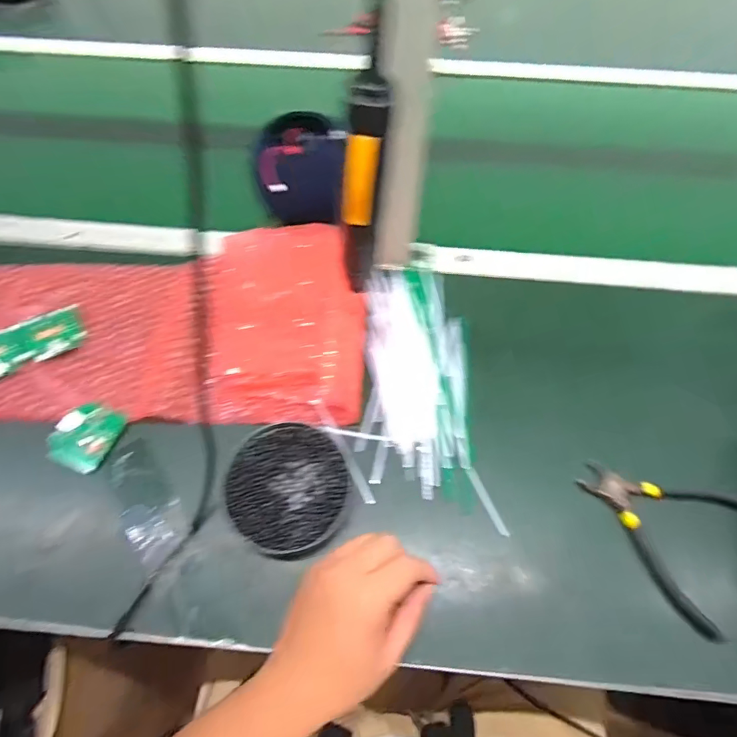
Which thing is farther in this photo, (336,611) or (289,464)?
(289,464)

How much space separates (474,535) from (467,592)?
0.05m

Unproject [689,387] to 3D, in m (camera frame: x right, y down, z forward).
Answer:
(0.323, 0.019, 0.462)

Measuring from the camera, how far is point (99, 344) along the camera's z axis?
48.6 cm

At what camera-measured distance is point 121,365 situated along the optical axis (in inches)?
18.69

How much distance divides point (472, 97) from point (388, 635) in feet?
2.80

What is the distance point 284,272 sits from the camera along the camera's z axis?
50.5 centimetres

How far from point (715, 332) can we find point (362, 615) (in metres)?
0.44

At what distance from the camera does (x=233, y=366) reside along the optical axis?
445mm

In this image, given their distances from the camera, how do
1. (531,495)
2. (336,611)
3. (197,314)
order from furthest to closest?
(531,495) > (197,314) > (336,611)

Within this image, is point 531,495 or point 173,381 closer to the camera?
point 173,381

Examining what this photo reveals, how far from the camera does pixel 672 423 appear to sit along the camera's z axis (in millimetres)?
471

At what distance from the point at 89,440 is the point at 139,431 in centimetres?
4.3

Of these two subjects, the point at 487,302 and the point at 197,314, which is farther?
the point at 487,302

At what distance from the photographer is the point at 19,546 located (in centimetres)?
68.2

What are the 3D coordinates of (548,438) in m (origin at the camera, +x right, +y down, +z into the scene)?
(0.206, 0.080, 0.527)

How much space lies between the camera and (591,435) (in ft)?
1.68

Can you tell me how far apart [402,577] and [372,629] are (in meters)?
0.04

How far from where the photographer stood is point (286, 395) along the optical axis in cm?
44.7

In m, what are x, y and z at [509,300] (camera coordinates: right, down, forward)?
(0.164, -0.079, 0.538)

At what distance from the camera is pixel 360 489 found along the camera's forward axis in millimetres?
409

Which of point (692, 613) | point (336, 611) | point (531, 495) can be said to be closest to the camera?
point (336, 611)

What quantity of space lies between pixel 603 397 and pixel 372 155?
0.38 m
